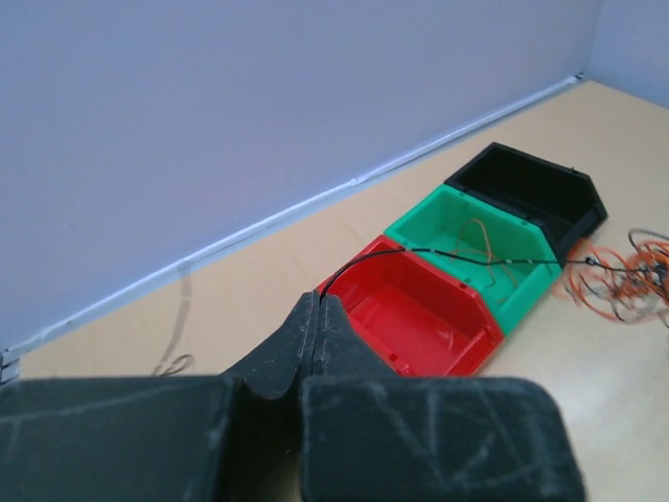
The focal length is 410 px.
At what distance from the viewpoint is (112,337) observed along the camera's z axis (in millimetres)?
566

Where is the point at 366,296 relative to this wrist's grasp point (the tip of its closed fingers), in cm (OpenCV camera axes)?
(4.3, 3.6, 38.6)

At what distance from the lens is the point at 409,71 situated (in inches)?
24.94

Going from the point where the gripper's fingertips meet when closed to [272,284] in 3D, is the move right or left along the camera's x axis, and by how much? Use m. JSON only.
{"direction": "left", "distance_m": 0.087}

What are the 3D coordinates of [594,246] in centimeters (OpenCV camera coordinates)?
(34.2, -1.4, 54.0)

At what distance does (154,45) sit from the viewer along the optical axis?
17.73 inches

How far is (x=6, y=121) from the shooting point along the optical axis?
0.431 meters

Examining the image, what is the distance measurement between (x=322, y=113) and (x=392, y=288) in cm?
27.9

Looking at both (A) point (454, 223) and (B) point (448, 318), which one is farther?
(A) point (454, 223)

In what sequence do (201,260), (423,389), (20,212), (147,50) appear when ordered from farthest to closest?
(201,260) → (20,212) → (147,50) → (423,389)

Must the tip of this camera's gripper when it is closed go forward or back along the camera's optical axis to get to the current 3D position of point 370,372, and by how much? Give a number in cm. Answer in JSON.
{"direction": "back", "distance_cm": 7.2}

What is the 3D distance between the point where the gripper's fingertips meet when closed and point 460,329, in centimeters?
37.5

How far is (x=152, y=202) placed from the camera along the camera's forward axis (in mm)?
566

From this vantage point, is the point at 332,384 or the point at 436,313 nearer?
the point at 332,384

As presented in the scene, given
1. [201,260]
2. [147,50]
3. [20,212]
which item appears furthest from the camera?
[201,260]

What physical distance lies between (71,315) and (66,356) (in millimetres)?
78

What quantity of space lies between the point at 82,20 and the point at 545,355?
602 millimetres

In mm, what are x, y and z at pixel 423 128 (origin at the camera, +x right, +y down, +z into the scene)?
(153, -228, 723)

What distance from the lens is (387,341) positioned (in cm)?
49.3

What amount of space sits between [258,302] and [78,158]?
0.927 ft

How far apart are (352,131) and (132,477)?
2.168 feet

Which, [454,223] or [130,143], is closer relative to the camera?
[130,143]

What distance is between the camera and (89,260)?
1.888ft

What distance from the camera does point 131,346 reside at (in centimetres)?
54.9

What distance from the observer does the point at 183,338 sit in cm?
54.5

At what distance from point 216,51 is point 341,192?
29.8 centimetres

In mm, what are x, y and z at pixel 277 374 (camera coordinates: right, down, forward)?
(-11, 22, 77)
